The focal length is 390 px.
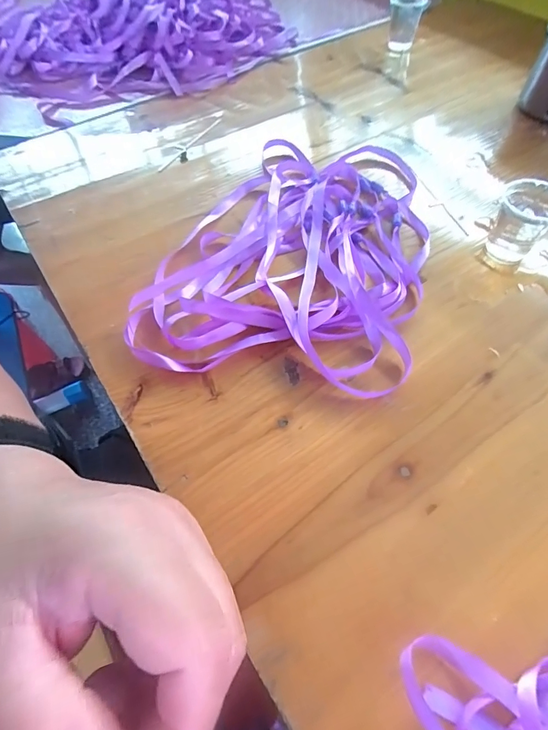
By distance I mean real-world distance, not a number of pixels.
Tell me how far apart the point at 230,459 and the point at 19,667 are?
0.526ft

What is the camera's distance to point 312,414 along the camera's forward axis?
270 mm

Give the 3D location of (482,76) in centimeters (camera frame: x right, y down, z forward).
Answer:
(27.6, -38.2, 51.6)

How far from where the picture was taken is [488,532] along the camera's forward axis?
0.23m

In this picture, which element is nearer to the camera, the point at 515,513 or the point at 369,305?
the point at 515,513

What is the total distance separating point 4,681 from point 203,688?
49mm

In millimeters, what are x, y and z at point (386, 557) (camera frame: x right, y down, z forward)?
(64, 109, 221)

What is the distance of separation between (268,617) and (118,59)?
691 millimetres

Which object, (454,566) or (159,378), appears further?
(159,378)

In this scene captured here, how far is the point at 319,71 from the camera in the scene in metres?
0.53

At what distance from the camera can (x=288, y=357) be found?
294 mm

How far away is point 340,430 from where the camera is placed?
264mm

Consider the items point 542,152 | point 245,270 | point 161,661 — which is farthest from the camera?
point 542,152

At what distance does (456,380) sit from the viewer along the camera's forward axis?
0.925ft

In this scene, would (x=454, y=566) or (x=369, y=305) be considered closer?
(x=454, y=566)

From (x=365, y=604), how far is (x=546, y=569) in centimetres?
10.4

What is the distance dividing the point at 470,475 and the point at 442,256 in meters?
0.20

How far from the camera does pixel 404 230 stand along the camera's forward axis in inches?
14.21

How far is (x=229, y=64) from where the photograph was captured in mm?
554

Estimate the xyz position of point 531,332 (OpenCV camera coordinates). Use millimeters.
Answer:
(200, -25, 302)

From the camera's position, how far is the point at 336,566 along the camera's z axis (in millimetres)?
221

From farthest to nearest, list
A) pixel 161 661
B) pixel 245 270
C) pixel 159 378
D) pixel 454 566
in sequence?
pixel 245 270 → pixel 159 378 → pixel 454 566 → pixel 161 661

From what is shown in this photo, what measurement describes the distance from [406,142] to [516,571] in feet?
1.40
